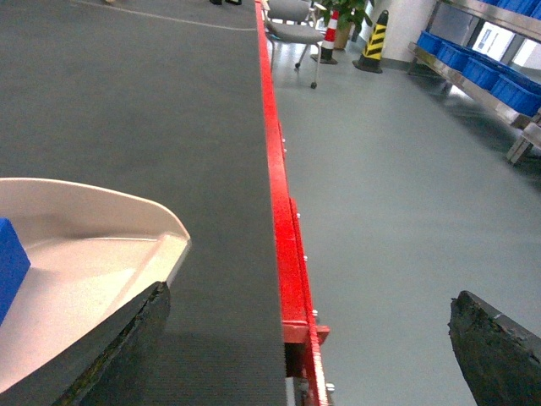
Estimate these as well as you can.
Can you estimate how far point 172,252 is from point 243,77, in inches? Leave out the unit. 29.9
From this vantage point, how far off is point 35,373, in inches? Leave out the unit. 2.6
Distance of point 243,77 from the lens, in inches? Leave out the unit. 36.2
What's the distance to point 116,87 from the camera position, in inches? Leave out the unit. 29.5
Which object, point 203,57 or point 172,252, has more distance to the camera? point 203,57
